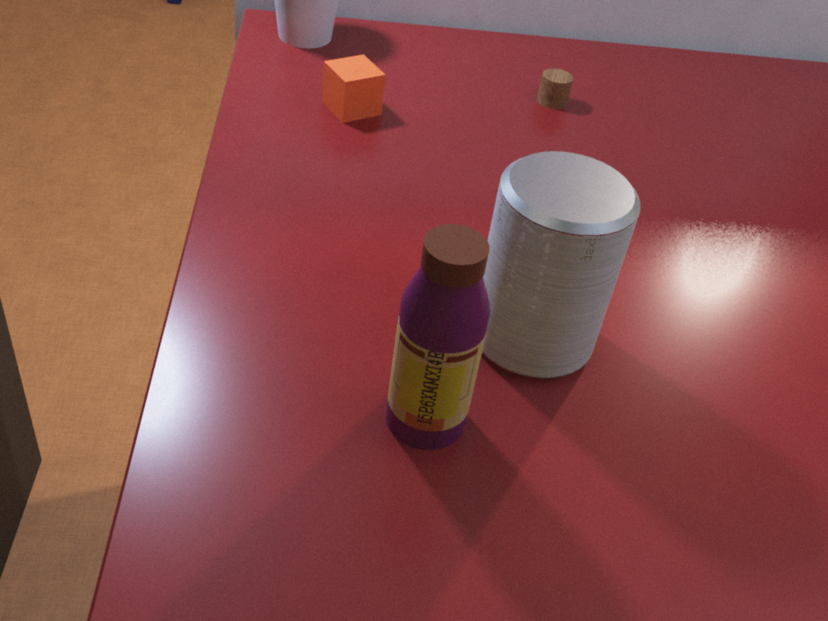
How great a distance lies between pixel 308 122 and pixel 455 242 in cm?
32.9

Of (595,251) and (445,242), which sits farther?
(595,251)

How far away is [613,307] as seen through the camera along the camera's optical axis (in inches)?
22.57

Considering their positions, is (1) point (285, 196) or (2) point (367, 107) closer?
(1) point (285, 196)

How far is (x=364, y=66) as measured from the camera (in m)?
0.704

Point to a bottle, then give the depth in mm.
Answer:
(439, 340), 418 mm

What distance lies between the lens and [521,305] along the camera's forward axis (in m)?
0.483

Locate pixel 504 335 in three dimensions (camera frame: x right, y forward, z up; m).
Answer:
(0.050, 0.501, -0.014)

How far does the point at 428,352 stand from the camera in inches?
16.70

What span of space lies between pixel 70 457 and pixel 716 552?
3.484 ft

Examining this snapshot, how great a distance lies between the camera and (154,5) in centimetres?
239.8

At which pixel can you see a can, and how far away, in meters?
(555,260), 0.457 meters

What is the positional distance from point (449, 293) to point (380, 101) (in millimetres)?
344

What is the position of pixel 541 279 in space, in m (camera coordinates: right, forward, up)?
(0.066, 0.467, 0.016)

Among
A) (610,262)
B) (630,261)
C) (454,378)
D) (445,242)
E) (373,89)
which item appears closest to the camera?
(445,242)

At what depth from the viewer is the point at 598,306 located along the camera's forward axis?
1.600 feet

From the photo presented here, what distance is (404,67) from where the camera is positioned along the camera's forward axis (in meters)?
0.786

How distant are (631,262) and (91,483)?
0.921m

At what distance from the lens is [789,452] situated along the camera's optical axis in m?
0.497
